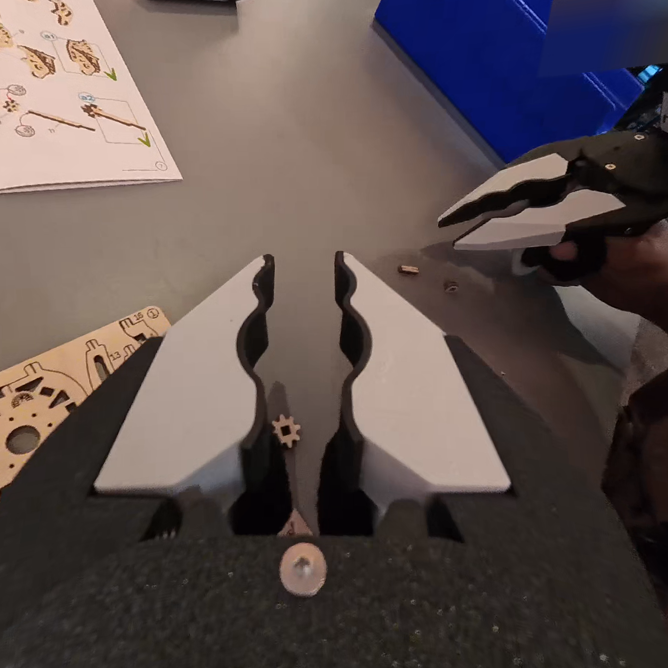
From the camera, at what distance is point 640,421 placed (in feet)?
1.06

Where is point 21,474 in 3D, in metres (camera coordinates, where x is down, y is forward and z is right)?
(0.023, 0.064, -0.053)

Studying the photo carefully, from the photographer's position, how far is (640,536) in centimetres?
27.0

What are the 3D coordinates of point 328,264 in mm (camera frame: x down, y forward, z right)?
(-45, 239, -5)

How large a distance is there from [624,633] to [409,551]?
27mm

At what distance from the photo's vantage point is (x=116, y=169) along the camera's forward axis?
0.19m

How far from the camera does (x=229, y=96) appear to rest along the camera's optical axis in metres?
0.26

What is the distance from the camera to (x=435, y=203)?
0.33m

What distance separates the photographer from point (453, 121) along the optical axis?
1.378 feet

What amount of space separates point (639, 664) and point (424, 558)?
0.084ft

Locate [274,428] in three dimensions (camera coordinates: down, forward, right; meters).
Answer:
(0.041, 0.179, -0.028)

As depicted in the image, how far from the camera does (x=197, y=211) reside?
20.5cm

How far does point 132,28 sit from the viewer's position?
0.23 m

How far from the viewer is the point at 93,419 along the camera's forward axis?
0.239ft

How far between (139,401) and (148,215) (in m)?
0.15

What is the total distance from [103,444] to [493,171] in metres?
0.45
